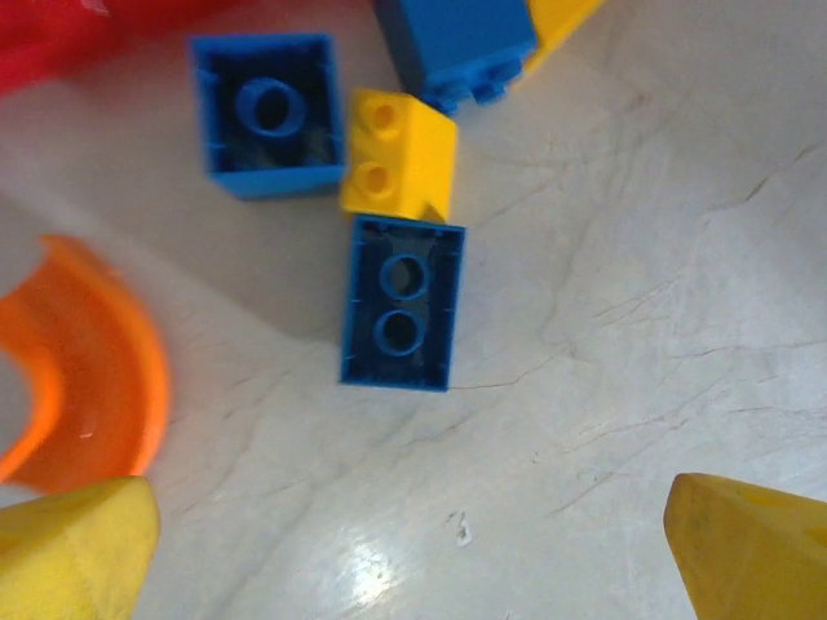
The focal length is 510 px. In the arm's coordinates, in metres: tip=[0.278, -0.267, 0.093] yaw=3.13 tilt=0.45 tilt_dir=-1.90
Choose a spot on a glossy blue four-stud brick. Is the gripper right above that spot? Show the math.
Glossy blue four-stud brick: pixel (458, 51)
Where the gripper would land: (374, 412)
Error right in the image: about 0.020 m
Error up in the image: about 0.101 m
Image right, in the arm's axes = (cos(yaw), sin(yaw)) = (cos(3.13), sin(3.13)) = (-1.000, 0.012)
Image up, in the arm's axes = (-sin(yaw), cos(yaw)) = (-0.012, -1.000)
Move = error right * image right + error up * image up = 0.020 * (-1.000, 0.012) + 0.101 * (-0.012, -1.000) = (-0.021, -0.101) m
Goal = tip + move = (0.278, -0.267) + (-0.021, -0.101) = (0.257, -0.368) m
Length of the move = sqrt((-0.021)^2 + (-0.101)^2) = 0.103 m
Lined up (within 0.02 m)? 0.103 >= 0.02, so no
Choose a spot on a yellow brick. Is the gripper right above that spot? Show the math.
Yellow brick: pixel (401, 141)
Where the gripper would land: (374, 412)
Error right in the image: about 0.005 m
Error up in the image: about 0.078 m
Image right, in the arm's axes = (cos(yaw), sin(yaw)) = (cos(3.13), sin(3.13)) = (-1.000, 0.012)
Image up, in the arm's axes = (-sin(yaw), cos(yaw)) = (-0.012, -1.000)
Move = error right * image right + error up * image up = 0.005 * (-1.000, 0.012) + 0.078 * (-0.012, -1.000) = (-0.006, -0.078) m
Goal = tip + move = (0.278, -0.267) + (-0.006, -0.078) = (0.272, -0.345) m
Length of the move = sqrt((-0.006)^2 + (-0.078)^2) = 0.078 m
Lined up (within 0.02 m)? 0.078 >= 0.02, so no
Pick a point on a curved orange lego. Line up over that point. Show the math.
Curved orange lego: pixel (84, 342)
Where the gripper would land: (374, 412)
Error right in the image: about -0.081 m
Error up in the image: about 0.025 m
Image right, in the arm's axes = (cos(yaw), sin(yaw)) = (cos(3.13), sin(3.13)) = (-1.000, 0.012)
Image up, in the arm's axes = (-sin(yaw), cos(yaw)) = (-0.012, -1.000)
Move = error right * image right + error up * image up = -0.081 * (-1.000, 0.012) + 0.025 * (-0.012, -1.000) = (0.081, -0.026) m
Goal = tip + move = (0.278, -0.267) + (0.081, -0.026) = (0.359, -0.293) m
Length of the move = sqrt(0.081^2 + (-0.026)^2) = 0.085 m
Lined up to begin with (within 0.02 m)? 0.085 >= 0.02, so no
